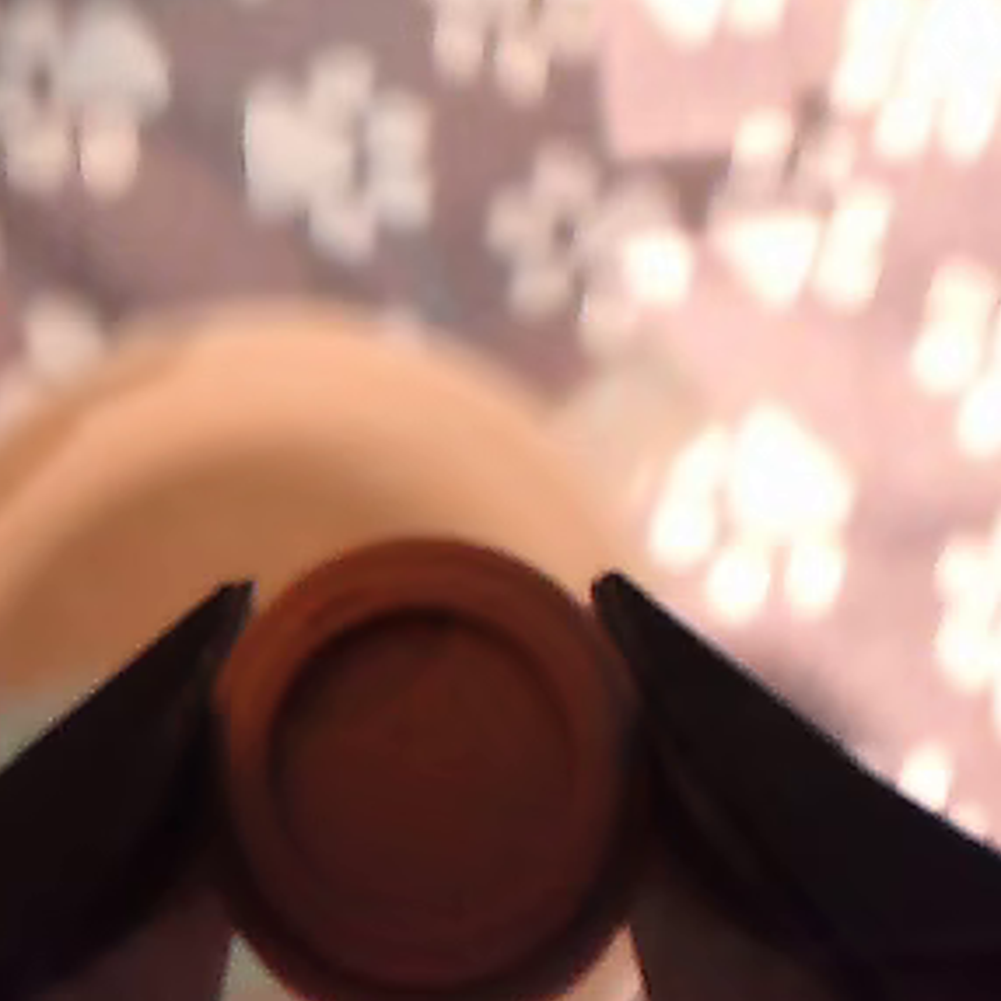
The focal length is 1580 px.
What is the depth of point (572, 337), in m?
0.25
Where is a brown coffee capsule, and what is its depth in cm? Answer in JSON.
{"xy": [425, 705], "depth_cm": 9.9}
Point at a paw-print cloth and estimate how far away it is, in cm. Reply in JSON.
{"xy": [978, 99], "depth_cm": 27.3}
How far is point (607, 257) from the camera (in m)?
0.26
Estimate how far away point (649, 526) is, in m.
0.24
